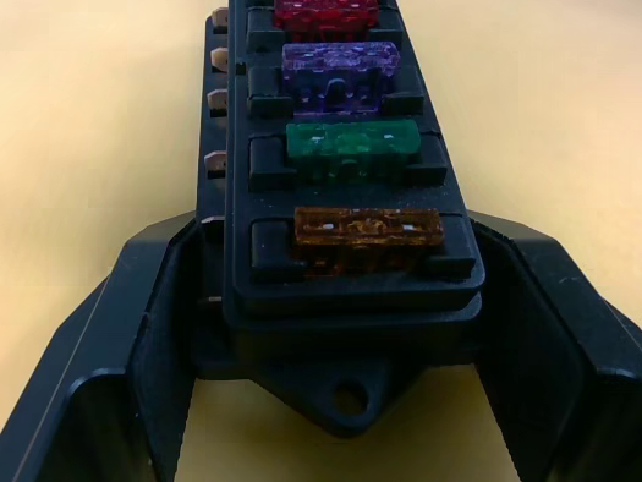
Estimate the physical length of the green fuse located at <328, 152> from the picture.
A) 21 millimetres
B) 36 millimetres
A
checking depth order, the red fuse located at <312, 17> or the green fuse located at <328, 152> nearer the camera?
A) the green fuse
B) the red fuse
A
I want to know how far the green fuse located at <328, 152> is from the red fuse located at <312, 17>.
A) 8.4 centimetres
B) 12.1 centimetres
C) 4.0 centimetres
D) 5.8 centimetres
C
